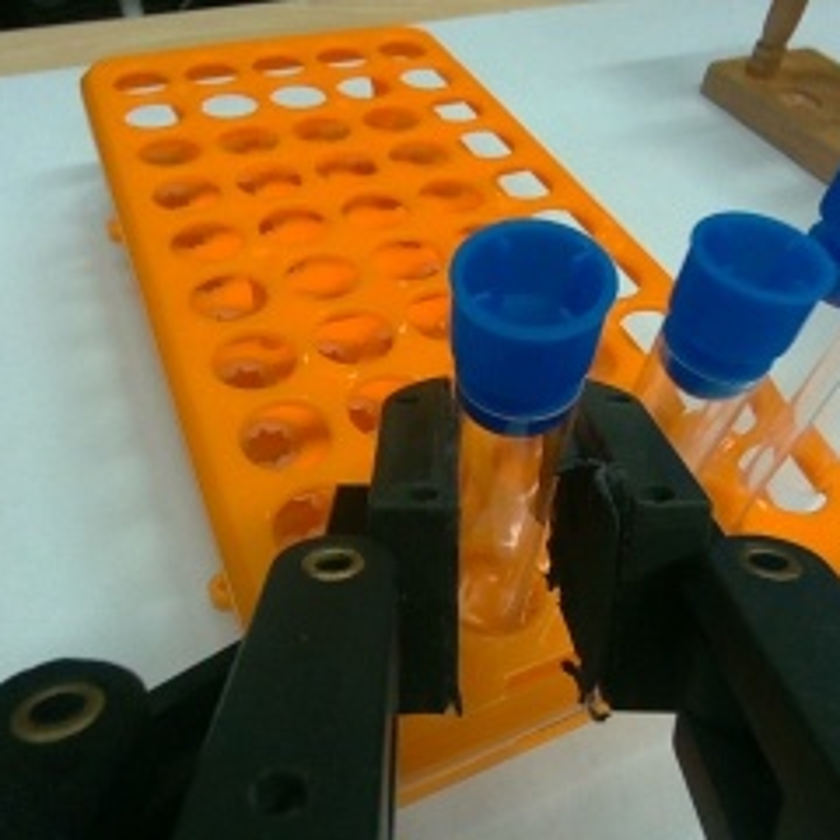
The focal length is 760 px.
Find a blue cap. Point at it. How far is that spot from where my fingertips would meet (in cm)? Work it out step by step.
Where the fingertips would meet: pixel (499, 471), depth ≈ 11.4 cm
Blue cap: pixel (533, 281), depth ≈ 7.0 cm
Forward = object depth - fingertip depth = 7.0 - 11.4 = -4.4 cm
Right of the fingertips ≈ 0.0 cm
Down from the fingertips ≈ -2.0 cm
Distance = sqrt(forward^2 + right^2 + down^2) = sqrt((-4.4)^2 + 0.0^2 + (-2.0)^2) = 4.8 cm
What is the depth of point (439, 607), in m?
0.080
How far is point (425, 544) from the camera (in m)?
0.076
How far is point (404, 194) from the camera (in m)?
0.210
